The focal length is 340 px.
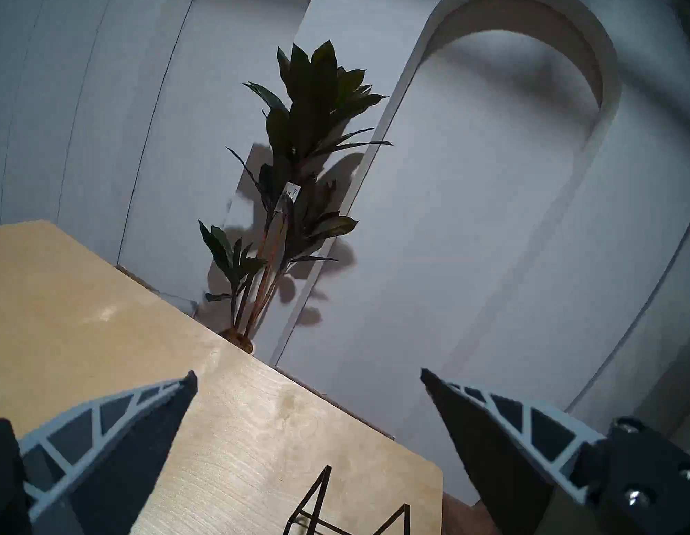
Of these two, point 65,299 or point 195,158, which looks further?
point 195,158

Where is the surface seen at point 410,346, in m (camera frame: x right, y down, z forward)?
(0.335, 0.394, 1.694)

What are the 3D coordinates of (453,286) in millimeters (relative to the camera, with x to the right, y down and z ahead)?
(514, 85, 1587)

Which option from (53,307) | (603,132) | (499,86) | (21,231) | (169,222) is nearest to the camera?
(53,307)

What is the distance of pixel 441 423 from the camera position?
151.5cm

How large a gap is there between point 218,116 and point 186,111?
0.221m

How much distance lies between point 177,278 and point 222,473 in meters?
1.769

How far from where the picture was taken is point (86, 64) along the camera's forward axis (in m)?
1.599

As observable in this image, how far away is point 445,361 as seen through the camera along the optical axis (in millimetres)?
1662

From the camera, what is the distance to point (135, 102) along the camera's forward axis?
1634mm

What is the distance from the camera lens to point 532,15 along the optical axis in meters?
1.282

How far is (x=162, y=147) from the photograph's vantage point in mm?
1821

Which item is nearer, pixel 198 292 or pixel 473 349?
pixel 473 349

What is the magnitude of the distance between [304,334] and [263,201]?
797 millimetres

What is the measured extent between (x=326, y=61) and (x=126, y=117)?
1274 mm

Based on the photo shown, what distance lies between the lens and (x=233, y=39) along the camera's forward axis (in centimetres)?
160.5

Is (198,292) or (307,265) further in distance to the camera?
(198,292)

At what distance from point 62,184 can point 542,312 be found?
2713 millimetres

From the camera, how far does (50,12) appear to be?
3.976ft

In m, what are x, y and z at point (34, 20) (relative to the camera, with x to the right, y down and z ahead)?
(-1.479, -1.240, 1.153)

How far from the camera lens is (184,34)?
5.437 feet

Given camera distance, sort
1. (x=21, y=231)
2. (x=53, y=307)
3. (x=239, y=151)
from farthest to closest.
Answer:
(x=239, y=151)
(x=21, y=231)
(x=53, y=307)

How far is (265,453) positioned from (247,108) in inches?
64.65
